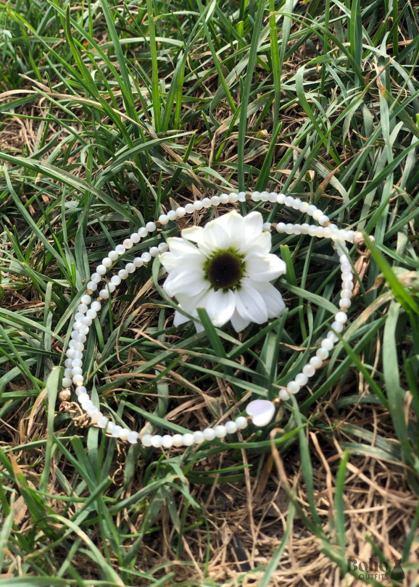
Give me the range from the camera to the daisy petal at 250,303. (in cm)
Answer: I'd say 32.1 centimetres.
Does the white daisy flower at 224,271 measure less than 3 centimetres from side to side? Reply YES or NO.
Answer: NO.
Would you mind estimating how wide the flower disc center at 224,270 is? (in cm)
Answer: Probably around 1.6 centimetres.
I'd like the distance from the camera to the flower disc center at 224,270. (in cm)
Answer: Roughly 32.3 centimetres from the viewpoint.
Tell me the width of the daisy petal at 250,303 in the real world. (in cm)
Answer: Just about 1.2 centimetres.
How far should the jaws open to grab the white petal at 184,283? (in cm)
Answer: About 1.0 centimetres.
